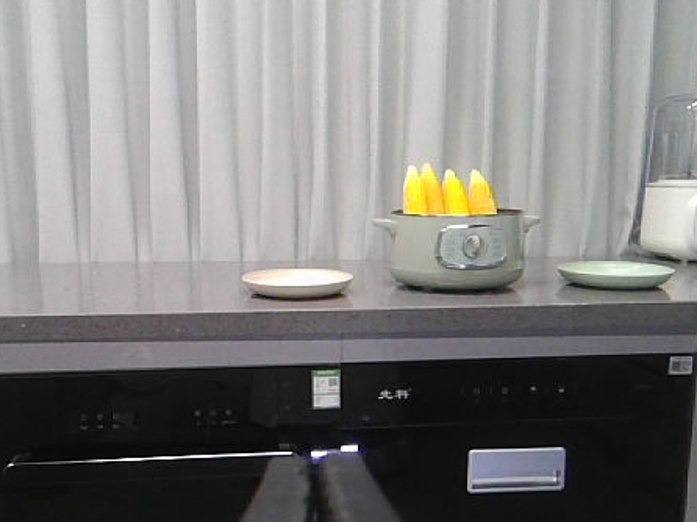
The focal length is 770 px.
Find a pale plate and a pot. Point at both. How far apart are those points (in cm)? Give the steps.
Pale plate: pixel (271, 282), depth ≈ 140.0 cm
Pot: pixel (444, 250), depth ≈ 129.6 cm
Difference in the image plane ≈ 30.0 cm
Depth difference = 140.0 - 129.6 = 10.4 cm
Total distance = √(difference in the image plane² + depth difference²) = √(30.0² + 10.4²) = 31.8 cm
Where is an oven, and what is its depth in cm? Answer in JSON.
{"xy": [532, 472], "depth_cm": 129.3}
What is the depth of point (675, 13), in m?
1.80
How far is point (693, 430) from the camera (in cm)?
129.9
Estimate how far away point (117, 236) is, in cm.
179.2
